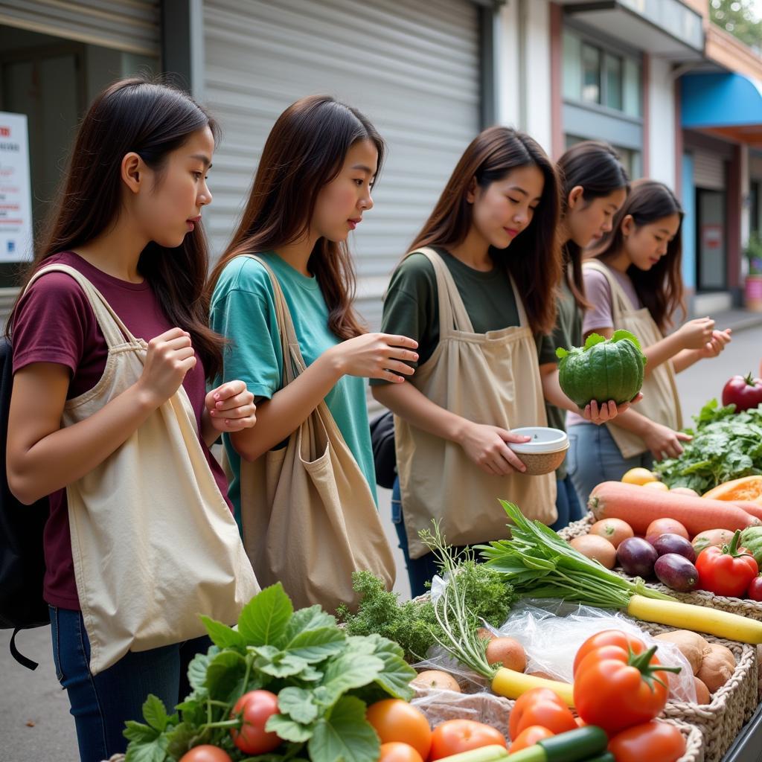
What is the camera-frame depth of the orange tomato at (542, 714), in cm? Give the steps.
Edges: (508, 724), (577, 724)
Real span across the view ≈ 12.2 cm
Span in the image = 577 − 508 = 69 px
Focal length ≈ 940 px
Depth = focal length × real span ÷ span in the image = 940 × 12.2 ÷ 69 = 166.2 cm
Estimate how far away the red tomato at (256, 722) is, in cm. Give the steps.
Edges: (256, 690), (256, 755)
Real span across the view ≈ 10.3 cm
Span in the image = 755 − 690 = 65 px
Depth = focal length × real span ÷ span in the image = 940 × 10.3 ÷ 65 = 149.0 cm
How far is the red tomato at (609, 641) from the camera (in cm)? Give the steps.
Edges: (572, 667), (644, 644)
Real span across the view ≈ 13.8 cm
Span in the image = √((644 − 572)² + (667 − 644)²) = 76 px
Depth = focal length × real span ÷ span in the image = 940 × 13.8 ÷ 76 = 170.7 cm
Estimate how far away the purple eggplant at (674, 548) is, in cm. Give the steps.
Edges: (651, 543), (694, 550)
Real span across the view ≈ 12.2 cm
Span in the image = √((694 − 651)² + (550 − 543)²) = 44 px
Depth = focal length × real span ÷ span in the image = 940 × 12.2 ÷ 44 = 260.6 cm
